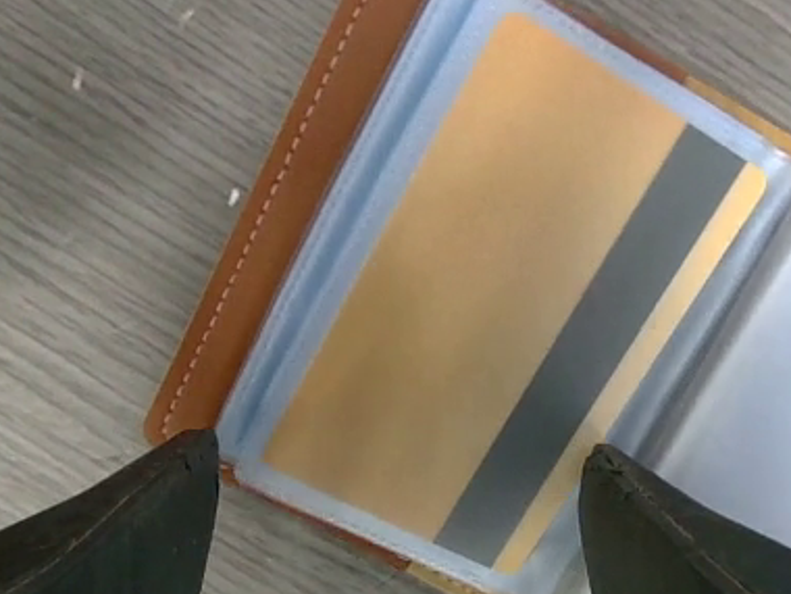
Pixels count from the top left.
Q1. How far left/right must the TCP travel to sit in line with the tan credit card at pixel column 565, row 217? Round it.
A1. 0.03 m to the right.

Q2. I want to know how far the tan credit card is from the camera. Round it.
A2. 0.14 m.

